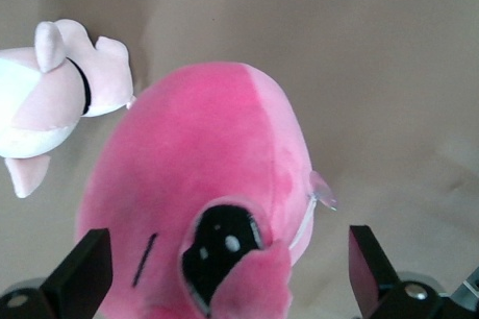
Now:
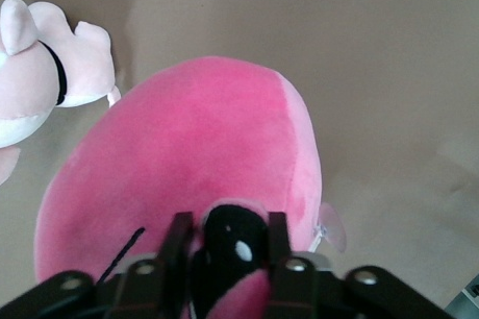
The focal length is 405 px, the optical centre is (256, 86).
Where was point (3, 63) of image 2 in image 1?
[38, 80]
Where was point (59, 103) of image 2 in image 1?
[84, 113]
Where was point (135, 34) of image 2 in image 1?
[151, 47]
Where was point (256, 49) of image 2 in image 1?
[264, 58]
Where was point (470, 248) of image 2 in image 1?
[469, 242]
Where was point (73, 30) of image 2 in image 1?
[94, 45]
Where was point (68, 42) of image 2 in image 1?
[90, 56]
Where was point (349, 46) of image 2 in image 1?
[351, 54]
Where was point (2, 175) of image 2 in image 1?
[36, 181]
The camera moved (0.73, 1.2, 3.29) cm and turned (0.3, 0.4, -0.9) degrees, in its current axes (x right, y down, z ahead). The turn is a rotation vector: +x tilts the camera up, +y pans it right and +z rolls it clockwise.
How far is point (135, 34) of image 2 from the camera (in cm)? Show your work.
Match in image 1: (151, 47)
Lens distortion: small
Without the rotation = (151, 47) rotated by (-0.3, -0.4, 0.9) degrees = (149, 47)
Shift in x = 149 - 135 = 14 px
Pixels from centre = 149 - 256 = -107 px
Depth = (focal length * move right - pixels from centre * move ahead) / shift = (405 * 0.73 - (-107) * 3.29) / 14 = (295.65 - (-352.03)) / 14 = 647.68 / 14 = 46.3 cm
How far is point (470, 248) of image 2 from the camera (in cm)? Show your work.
Match in image 1: (469, 242)
Lens distortion: small
Without the rotation = (469, 242) rotated by (-0.3, -0.4, 0.9) degrees = (463, 247)
Shift in x = 463 - 470 = -7 px, too small to triangulate
Estimated depth ~ 67.4 cm
